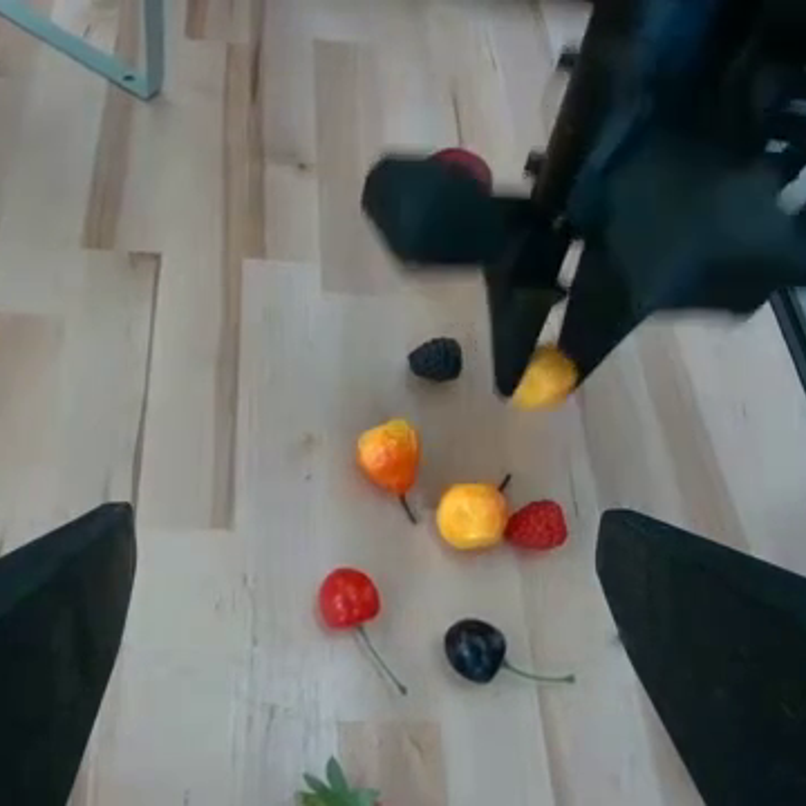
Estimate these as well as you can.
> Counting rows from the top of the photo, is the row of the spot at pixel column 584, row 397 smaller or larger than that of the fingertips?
smaller
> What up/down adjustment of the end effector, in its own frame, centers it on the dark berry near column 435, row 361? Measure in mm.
46 down
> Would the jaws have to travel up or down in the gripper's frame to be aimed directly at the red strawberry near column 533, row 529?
down
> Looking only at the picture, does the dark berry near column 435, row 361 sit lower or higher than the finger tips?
higher
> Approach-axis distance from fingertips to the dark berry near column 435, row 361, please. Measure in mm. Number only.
252
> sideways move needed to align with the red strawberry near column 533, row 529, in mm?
92 right
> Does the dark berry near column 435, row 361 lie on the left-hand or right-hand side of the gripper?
right
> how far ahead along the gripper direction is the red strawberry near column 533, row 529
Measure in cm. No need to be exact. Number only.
19
